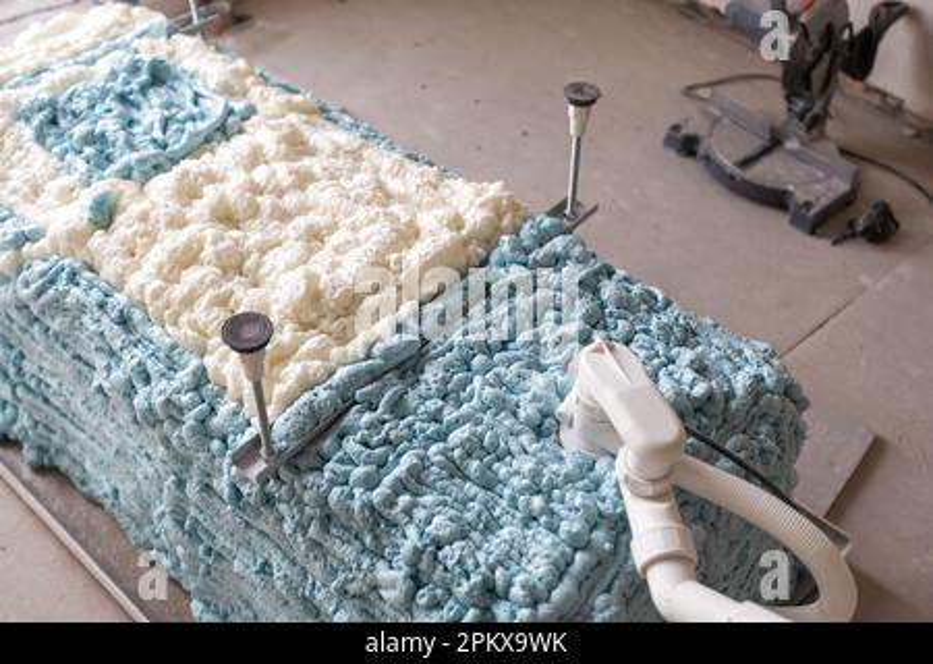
So how far is the spot at (166, 65) from the white hose seen at (782, 532)? (in centimetres) Format: JSON
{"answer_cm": 83}
How far back from the lens is the white hose? (in centimetres) Format: JSON
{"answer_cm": 114}
Quick one: depth of the spot at (166, 65)? (in centimetres) Format: JSON
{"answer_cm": 160}
Distance from camera to the spot at (324, 133) minus distance to the black cable seen at (741, 465): what is it? (in centimetres) Format: JSON
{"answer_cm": 29}
Work out how far the spot at (133, 393) is from the camera's viewpoint. (in centimetres) Format: JSON
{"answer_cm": 132}
